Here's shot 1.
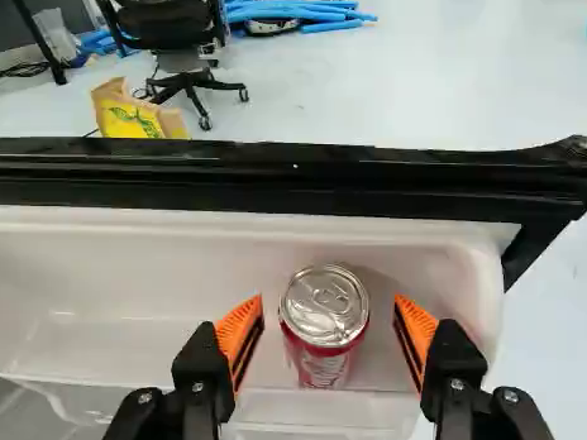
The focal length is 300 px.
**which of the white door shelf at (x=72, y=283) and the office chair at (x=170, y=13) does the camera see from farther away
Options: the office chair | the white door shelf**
the office chair

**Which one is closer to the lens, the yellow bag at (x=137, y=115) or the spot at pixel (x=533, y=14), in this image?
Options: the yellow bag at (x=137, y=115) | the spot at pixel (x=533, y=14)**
the yellow bag at (x=137, y=115)

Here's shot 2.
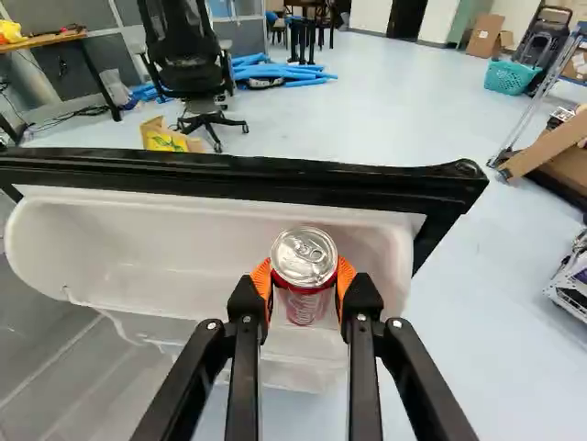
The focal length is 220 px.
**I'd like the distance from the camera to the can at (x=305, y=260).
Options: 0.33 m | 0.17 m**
0.17 m

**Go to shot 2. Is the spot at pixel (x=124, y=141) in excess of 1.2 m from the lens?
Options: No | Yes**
Yes

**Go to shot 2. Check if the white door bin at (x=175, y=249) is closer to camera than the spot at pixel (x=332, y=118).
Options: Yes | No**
Yes

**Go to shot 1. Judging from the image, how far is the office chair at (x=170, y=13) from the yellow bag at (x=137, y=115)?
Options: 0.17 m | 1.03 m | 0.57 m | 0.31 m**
0.57 m

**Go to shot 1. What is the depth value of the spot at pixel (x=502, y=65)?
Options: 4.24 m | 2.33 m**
2.33 m

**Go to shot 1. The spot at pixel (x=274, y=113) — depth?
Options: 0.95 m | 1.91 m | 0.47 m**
1.91 m

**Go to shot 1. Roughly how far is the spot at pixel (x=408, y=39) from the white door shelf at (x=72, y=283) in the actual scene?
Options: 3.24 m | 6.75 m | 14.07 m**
3.24 m

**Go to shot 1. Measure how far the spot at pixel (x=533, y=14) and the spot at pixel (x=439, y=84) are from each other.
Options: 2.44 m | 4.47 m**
2.44 m

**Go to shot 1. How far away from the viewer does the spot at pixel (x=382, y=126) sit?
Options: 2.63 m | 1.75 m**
1.75 m

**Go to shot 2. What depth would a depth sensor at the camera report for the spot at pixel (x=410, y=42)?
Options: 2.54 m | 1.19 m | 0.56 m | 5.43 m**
5.43 m

